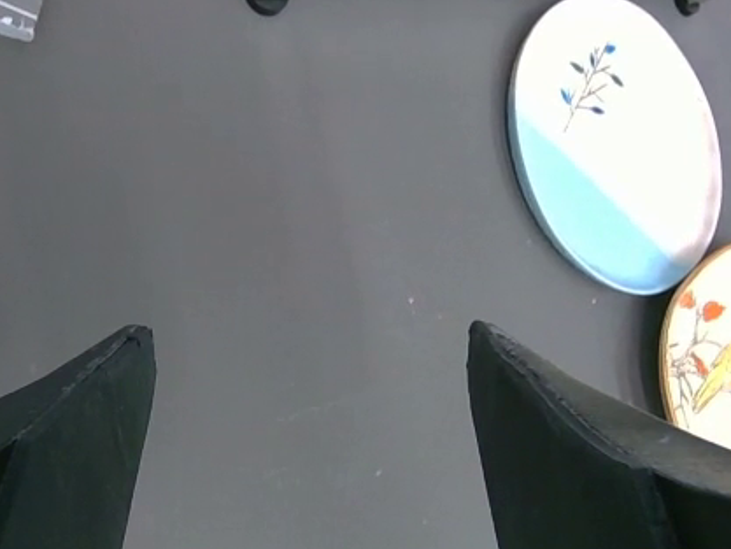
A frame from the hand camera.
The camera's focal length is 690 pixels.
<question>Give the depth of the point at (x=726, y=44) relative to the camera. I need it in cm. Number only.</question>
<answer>58.8</answer>
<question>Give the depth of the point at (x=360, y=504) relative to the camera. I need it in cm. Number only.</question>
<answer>35.2</answer>
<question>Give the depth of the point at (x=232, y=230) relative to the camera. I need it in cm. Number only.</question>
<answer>32.9</answer>
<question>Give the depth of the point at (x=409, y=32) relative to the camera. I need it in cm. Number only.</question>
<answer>40.4</answer>
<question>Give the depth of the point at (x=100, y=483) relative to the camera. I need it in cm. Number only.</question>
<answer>11.0</answer>
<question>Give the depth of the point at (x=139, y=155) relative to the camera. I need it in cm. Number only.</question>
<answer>30.7</answer>
